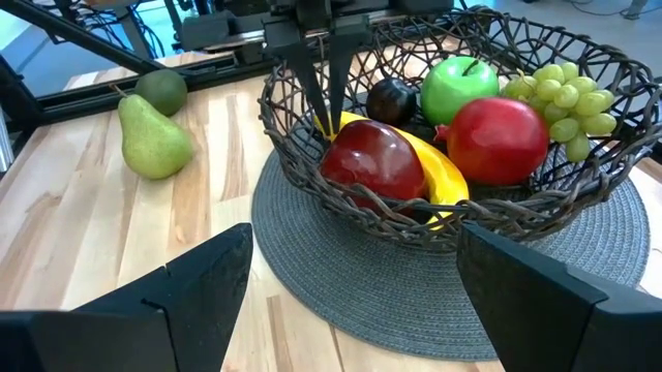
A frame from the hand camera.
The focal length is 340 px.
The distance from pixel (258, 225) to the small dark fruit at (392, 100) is 7.5 inches.
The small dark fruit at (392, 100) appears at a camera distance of 14.2 inches.
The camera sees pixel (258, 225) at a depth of 13.1 inches.
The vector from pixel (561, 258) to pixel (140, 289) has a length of 11.9 inches.
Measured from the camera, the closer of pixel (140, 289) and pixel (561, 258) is pixel (140, 289).
